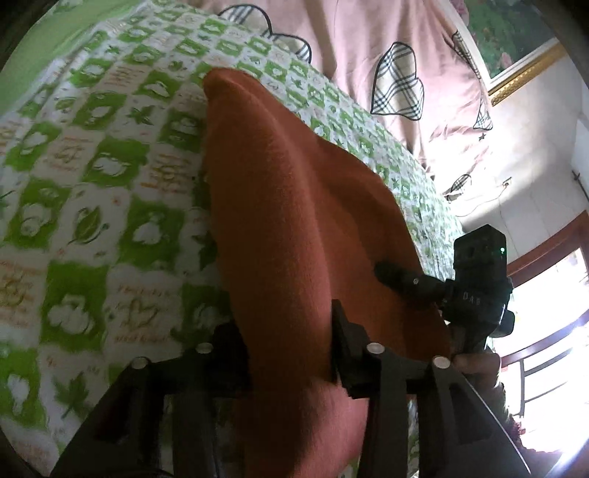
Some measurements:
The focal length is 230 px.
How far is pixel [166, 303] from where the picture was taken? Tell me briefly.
Maybe 0.107 m.
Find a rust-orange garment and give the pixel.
[294, 220]
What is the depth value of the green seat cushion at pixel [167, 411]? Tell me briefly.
The camera can't see the green seat cushion from here.
